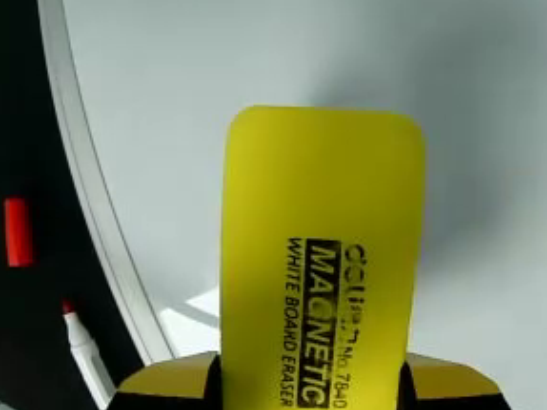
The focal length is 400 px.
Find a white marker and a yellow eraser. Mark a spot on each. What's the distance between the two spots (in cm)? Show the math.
White marker: pixel (98, 380), depth ≈ 17.3 cm
Yellow eraser: pixel (323, 184), depth ≈ 8.8 cm
Offset across the image ≈ 15.4 cm
Depth offset = 17.3 - 8.8 = 8.5 cm
Total distance = √(offset across the image² + depth offset²) = √(15.4² + 8.5²) = 17.6 cm
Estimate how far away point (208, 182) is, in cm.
17.9
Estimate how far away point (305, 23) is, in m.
0.181
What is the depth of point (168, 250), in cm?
17.9
